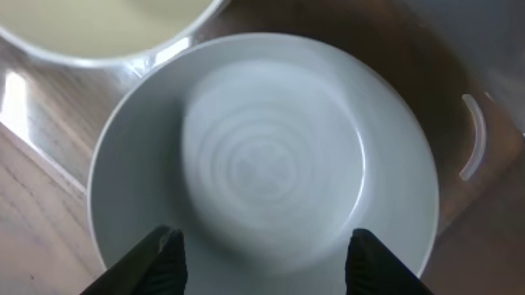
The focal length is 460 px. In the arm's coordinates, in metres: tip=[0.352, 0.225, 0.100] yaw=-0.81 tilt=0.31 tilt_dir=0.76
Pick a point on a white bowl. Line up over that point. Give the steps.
White bowl: pixel (261, 151)
Spot straight below the gripper: (261, 147)
Offset right in the image ≈ 0.000 m
Offset up in the image ≈ -0.001 m
Image right, in the arm's axes = (cos(yaw), sin(yaw)) = (cos(-0.81), sin(-0.81)) = (0.689, -0.724)
Image up, in the arm's axes = (-sin(yaw), cos(yaw)) = (0.724, 0.689)
Move = offset right · image right + offset up · image up = 0.000 · (0.689, -0.724) + (-0.001) · (0.724, 0.689) = (-0.001, -0.001) m
Target = tip + move = (0.352, 0.225) + (-0.001, -0.001) = (0.351, 0.224) m
Distance to move = √((-0.001)² + (-0.001)²) = 0.001 m
Lined up before the move (within 0.02 m)? 0.001 < 0.02, so yes
